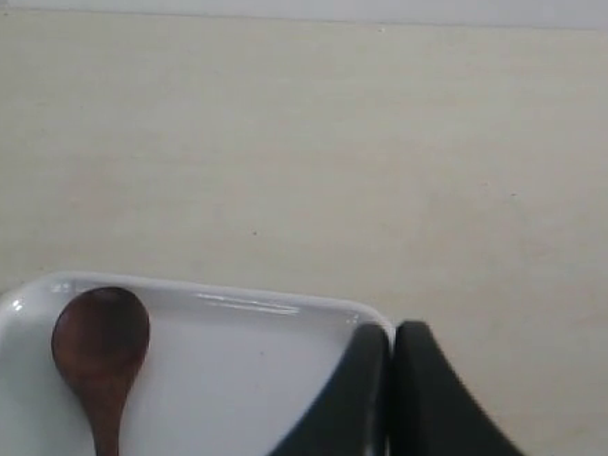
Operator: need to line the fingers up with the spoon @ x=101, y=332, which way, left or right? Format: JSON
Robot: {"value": "left"}
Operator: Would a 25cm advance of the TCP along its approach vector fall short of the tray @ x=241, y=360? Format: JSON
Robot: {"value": false}
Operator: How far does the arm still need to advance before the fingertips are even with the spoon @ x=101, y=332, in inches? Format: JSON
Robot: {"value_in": 6.8}
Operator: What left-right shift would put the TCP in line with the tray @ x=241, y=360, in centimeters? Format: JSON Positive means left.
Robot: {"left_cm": 7.1}
